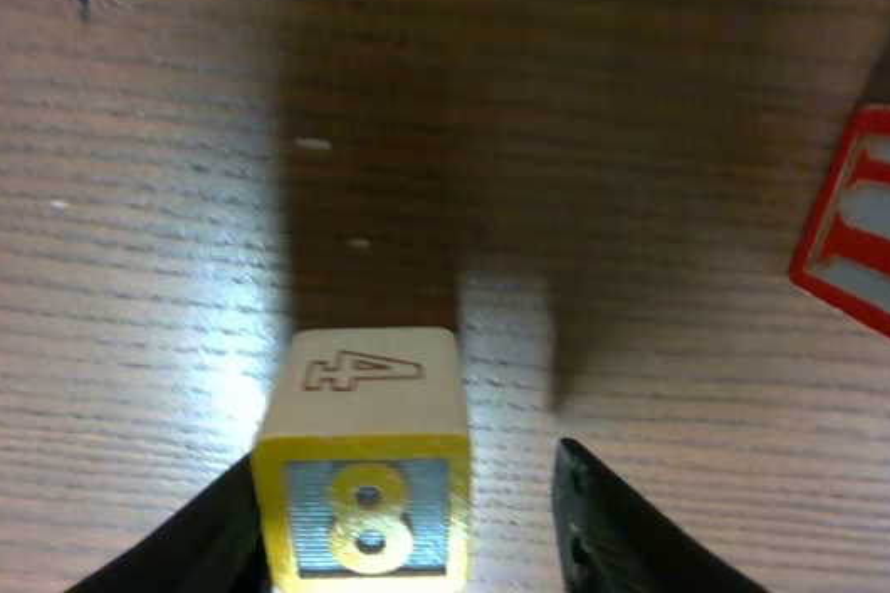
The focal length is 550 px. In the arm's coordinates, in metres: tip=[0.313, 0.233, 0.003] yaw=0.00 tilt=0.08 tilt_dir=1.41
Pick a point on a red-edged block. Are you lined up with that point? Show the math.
Red-edged block: at (870, 266)
Going straight down, the gripper lands at: (407, 488)
Offset right in the picture ≈ 0.068 m
Offset up in the picture ≈ 0.042 m
Picture right, in the arm's axes = (cos(yaw), sin(yaw)) = (cos(0.00), sin(0.00)) = (1.000, 0.000)
Picture up, in the arm's axes = (-sin(yaw), cos(yaw)) = (0.000, 1.000)
Move = offset right × picture right + offset up × picture up = 0.068 × (1.000, 0.000) + 0.042 × (0.000, 1.000) = (0.068, 0.042) m
Target = tip + move = (0.313, 0.233) + (0.068, 0.042) = (0.381, 0.275) m
Distance to move = √(0.068² + 0.042²) = 0.080 m
Lined up (within 0.02 m)? 0.080 ≥ 0.02, so no
